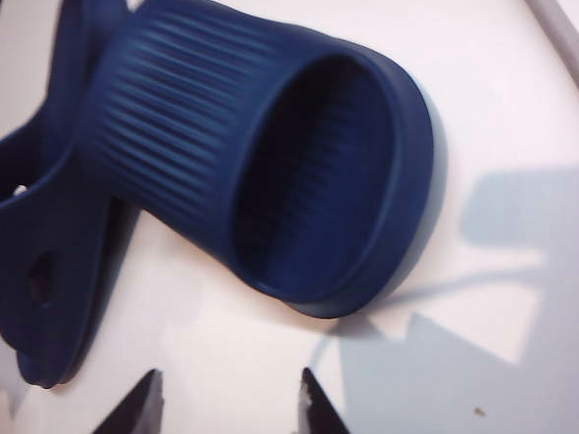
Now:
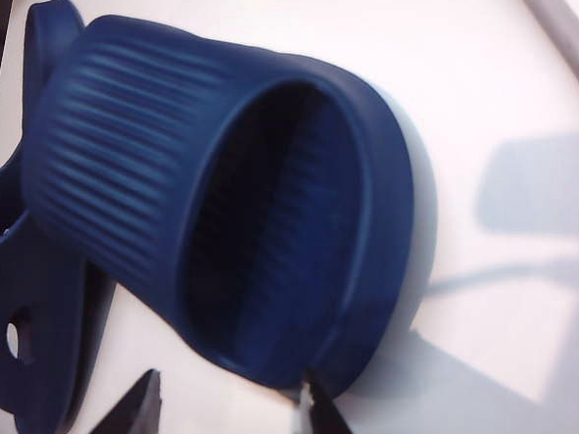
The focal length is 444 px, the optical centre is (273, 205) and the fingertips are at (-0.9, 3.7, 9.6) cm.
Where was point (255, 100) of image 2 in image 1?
[305, 66]
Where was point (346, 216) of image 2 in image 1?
[375, 169]
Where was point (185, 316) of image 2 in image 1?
[232, 246]
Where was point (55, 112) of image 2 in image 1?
[118, 68]
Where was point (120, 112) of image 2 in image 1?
[181, 71]
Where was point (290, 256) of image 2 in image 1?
[320, 202]
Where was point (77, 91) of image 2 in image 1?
[141, 51]
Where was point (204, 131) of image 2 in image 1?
[259, 90]
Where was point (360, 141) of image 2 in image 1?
[393, 105]
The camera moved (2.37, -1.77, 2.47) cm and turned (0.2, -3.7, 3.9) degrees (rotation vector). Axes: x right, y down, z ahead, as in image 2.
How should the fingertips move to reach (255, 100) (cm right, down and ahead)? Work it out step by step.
Match in image 1: (305, 66)
Lens distortion: small
With the camera's turn undone = (305, 66) rotated by (-0.2, 3.7, -3.9) degrees = (324, 64)
Shift in x = 324 - 255 = 69 px
Pixels from centre = 324 - 273 = 51 px
Depth = (focal length · move right - pixels from centre · move ahead) / shift = (444 · 2.37 - 51 · 2.47) / 69 = (1052.28 - 125.97) / 69 = 926.31 / 69 = 13.4 cm
Right of the camera = (x - centre x) · depth / focal length = (255 - 273) · 13.4 / 444 = -0.5 cm
Down from the camera = (y - centre y) · depth / focal length = (100 - 205) · 13.4 / 444 = -3.2 cm
From the fingertips = (right, down, depth) - fingertips = (-0.5, -3.2, 13.4) - (-0.9, 3.7, 9.6) = (0.4, -6.9, 3.8) cm
Would closing now pinch that exact spot? no
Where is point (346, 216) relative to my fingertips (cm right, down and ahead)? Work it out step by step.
Match in image 1: (375, 169)
Lens distortion: small
With the camera's turn undone = (375, 169) rotated by (-0.2, 3.7, -3.9) degrees = (403, 162)
Shift in x = 403 - 346 = 57 px
Pixels from centre = 403 - 273 = 130 px
Depth = (focal length · move right - pixels from centre · move ahead) / shift = (444 · 2.37 - 130 · 2.47) / 57 = (1052.28 - 321.1) / 57 = 731.18 / 57 = 12.8 cm
Right of the camera = (x - centre x) · depth / focal length = (346 - 273) · 12.8 / 444 = 2.1 cm
Down from the camera = (y - centre y) · depth / focal length = (216 - 205) · 12.8 / 444 = 0.3 cm
From the fingertips = (right, down, depth) - fingertips = (2.1, 0.3, 12.8) - (-0.9, 3.7, 9.6) = (3.0, -3.4, 3.2) cm
Would closing now pinch that exact spot? no
